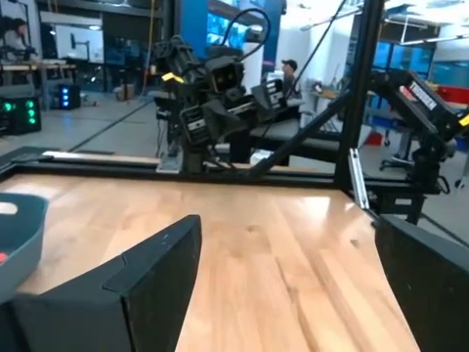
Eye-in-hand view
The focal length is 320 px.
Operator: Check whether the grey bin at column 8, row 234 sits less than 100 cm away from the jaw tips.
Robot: Yes.
